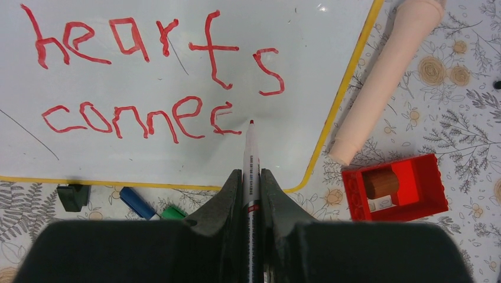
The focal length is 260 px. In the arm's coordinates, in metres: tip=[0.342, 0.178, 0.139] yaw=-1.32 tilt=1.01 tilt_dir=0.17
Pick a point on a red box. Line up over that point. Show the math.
Red box: at (420, 200)
Where the gripper would land: (251, 175)
Gap right in the picture ≈ 0.205 m
Gap up in the picture ≈ -0.030 m
Picture right, in the arm's axes = (cos(yaw), sin(yaw)) = (cos(-1.32), sin(-1.32)) = (0.248, -0.969)
Picture up, in the arm's axes = (-sin(yaw), cos(yaw)) = (0.969, 0.248)
Move = gap right × picture right + gap up × picture up = 0.205 × (0.248, -0.969) + (-0.030) × (0.969, 0.248) = (0.022, -0.206) m
Goal = tip + move = (0.342, 0.178) + (0.022, -0.206) = (0.364, -0.028) m
Distance to move = √(0.022² + (-0.206)²) = 0.207 m
Already lined up (within 0.02 m)? 0.207 ≥ 0.02, so no
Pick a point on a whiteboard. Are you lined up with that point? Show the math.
Whiteboard: at (101, 75)
Where the gripper would land: (251, 175)
Gap right in the picture ≈ -0.099 m
Gap up in the picture ≈ 0.069 m
Picture right, in the arm's axes = (cos(yaw), sin(yaw)) = (cos(-1.32), sin(-1.32)) = (0.248, -0.969)
Picture up, in the arm's axes = (-sin(yaw), cos(yaw)) = (0.969, 0.248)
Move = gap right × picture right + gap up × picture up = -0.099 × (0.248, -0.969) + 0.069 × (0.969, 0.248) = (0.042, 0.113) m
Goal = tip + move = (0.342, 0.178) + (0.042, 0.113) = (0.384, 0.291) m
Distance to move = √(0.042² + 0.113²) = 0.121 m
Lined up (within 0.02 m)? 0.121 ≥ 0.02, so no
